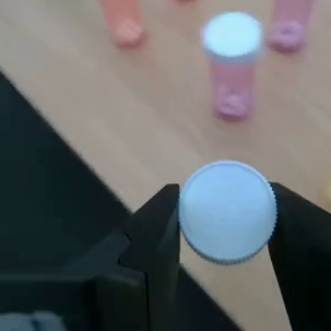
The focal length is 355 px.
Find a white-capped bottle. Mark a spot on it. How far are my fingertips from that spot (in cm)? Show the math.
Where the fingertips would meet: pixel (220, 196), depth ≈ 10.9 cm
White-capped bottle: pixel (227, 212), depth ≈ 9.3 cm
Forward = object depth − fingertip depth = 9.3 − 10.9 = -1.6 cm
Right of the fingertips ≈ 0.0 cm
Down from the fingertips ≈ 0.2 cm
Distance = √(forward² + right² + down²) = √((-1.6)² + 0.0² + 0.2²) = 1.6 cm
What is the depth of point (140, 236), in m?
0.07
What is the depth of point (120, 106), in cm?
22.1
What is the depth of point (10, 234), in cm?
34.6
